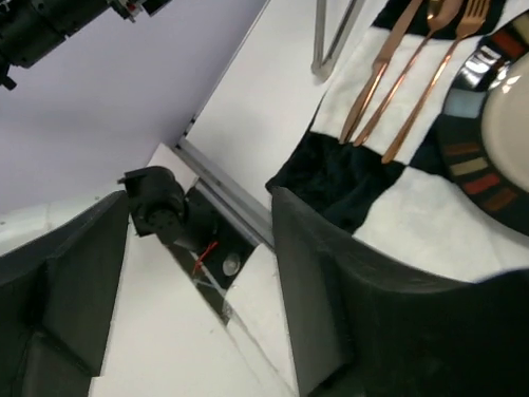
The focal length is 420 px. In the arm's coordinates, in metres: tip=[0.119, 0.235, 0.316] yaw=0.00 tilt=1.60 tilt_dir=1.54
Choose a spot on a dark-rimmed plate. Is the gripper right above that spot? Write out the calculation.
Dark-rimmed plate: pixel (494, 117)
Going straight down, the gripper lands at: (504, 353)
Gap right in the picture ≈ 0.075 m (measured parallel to the ground, though from here the point appears left of the landing spot)
Gap up in the picture ≈ 0.174 m
Picture right, in the arm's axes = (cos(yaw), sin(yaw)) = (cos(0.00), sin(0.00)) = (1.000, 0.000)
Picture up, in the arm's axes = (-sin(yaw), cos(yaw)) = (0.000, 1.000)
Move = gap right × picture right + gap up × picture up = 0.075 × (1.000, 0.000) + 0.174 × (0.000, 1.000) = (0.075, 0.174) m
Target = tip + move = (0.119, 0.235) + (0.075, 0.174) = (0.194, 0.409) m
Distance to move = √(0.075² + 0.174²) = 0.189 m
Lined up (within 0.02 m)? 0.189 ≥ 0.02, so no
